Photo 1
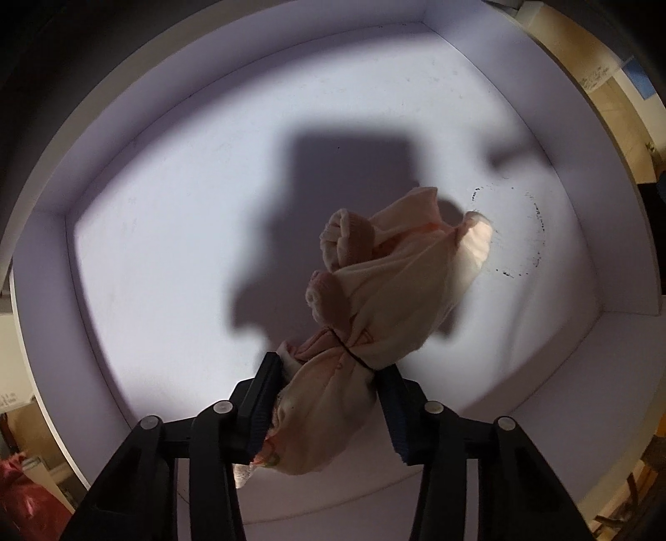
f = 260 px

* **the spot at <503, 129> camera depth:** 13 centimetres.
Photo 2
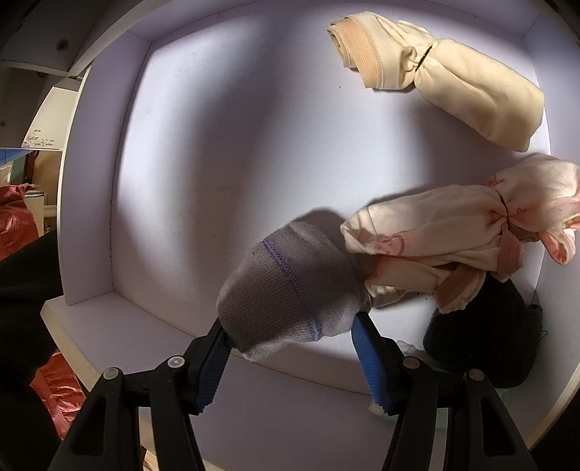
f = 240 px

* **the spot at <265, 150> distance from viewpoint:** 15 centimetres.
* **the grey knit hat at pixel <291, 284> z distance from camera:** 11 centimetres.
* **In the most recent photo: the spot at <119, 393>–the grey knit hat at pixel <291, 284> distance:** 9 centimetres.
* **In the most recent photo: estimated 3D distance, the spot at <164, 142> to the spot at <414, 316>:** 24 centimetres.
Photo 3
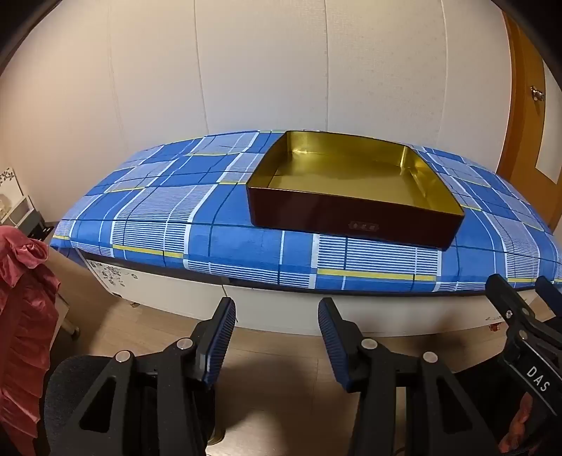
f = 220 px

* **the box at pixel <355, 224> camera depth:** 22 centimetres.
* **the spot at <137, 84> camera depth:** 48 centimetres.
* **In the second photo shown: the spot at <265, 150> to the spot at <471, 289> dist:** 15 centimetres.
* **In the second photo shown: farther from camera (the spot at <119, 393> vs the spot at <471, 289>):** The spot at <471, 289>.
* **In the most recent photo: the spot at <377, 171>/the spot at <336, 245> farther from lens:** The spot at <377, 171>.
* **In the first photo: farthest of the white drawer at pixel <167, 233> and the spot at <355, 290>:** The white drawer at pixel <167, 233>.
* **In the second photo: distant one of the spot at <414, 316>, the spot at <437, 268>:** The spot at <414, 316>.
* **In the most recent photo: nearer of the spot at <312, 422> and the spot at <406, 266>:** The spot at <406, 266>.
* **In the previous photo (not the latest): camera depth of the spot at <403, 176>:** 13 centimetres.
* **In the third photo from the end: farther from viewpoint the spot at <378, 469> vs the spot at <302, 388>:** The spot at <378, 469>.
